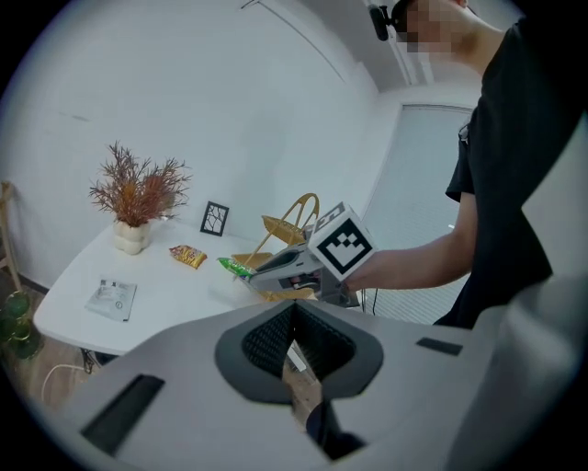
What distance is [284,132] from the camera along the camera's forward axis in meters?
0.664

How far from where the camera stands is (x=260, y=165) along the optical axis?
0.674 m

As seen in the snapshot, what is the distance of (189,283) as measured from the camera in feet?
0.952

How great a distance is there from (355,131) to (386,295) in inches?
45.94

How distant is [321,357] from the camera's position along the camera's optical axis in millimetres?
69

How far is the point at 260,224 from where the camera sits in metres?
0.781

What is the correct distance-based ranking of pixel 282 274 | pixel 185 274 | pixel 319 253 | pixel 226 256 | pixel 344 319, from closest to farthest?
pixel 344 319
pixel 319 253
pixel 282 274
pixel 185 274
pixel 226 256

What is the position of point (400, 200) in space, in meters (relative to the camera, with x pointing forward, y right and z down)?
(0.783, 0.717, -0.216)

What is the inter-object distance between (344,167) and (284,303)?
3.345 feet

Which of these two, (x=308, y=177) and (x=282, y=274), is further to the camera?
(x=308, y=177)

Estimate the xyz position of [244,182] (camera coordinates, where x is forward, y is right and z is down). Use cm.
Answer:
(66.8, -24.8, -25.6)

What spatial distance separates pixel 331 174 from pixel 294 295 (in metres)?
0.792

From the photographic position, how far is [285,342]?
85 mm

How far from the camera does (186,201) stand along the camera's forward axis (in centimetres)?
54.6

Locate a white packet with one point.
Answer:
[113, 299]

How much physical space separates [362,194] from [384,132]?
0.618 m

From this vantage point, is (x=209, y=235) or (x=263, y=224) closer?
(x=209, y=235)

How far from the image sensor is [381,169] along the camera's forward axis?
2.978 feet
